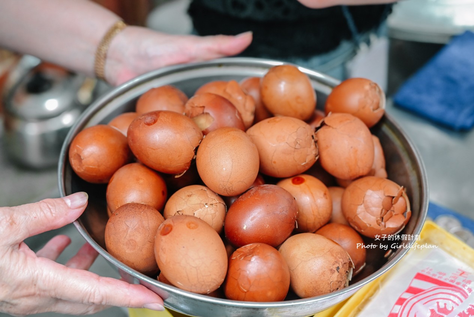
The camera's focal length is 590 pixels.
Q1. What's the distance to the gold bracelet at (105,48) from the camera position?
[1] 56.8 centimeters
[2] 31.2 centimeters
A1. [1] 56.8 centimeters

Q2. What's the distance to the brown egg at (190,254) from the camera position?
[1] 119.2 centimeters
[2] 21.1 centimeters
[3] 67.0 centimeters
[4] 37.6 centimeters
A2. [4] 37.6 centimeters

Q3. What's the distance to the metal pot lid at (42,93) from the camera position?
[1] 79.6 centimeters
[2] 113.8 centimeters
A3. [1] 79.6 centimeters

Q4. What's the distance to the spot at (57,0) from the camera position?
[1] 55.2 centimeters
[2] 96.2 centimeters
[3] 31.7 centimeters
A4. [1] 55.2 centimeters

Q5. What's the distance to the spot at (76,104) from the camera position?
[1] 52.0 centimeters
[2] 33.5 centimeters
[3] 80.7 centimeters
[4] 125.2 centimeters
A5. [3] 80.7 centimeters

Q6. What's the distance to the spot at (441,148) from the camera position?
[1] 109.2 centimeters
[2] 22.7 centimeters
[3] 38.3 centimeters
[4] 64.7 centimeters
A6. [4] 64.7 centimeters

